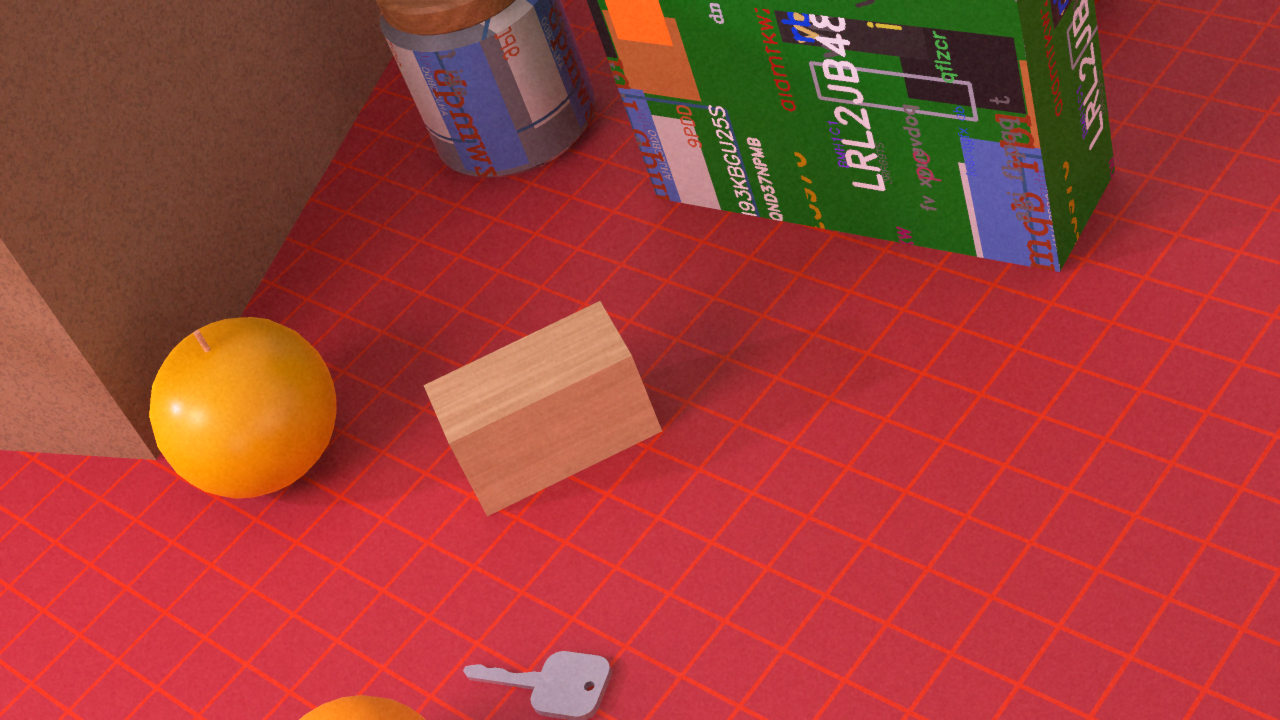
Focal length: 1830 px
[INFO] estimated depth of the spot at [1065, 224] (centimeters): 71.9
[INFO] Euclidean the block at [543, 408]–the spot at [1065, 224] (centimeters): 21.7
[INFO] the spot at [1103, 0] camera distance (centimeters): 83.6
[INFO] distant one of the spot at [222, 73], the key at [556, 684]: spot at [222, 73]
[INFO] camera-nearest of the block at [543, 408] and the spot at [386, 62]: block at [543, 408]
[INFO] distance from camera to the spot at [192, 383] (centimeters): 72.0
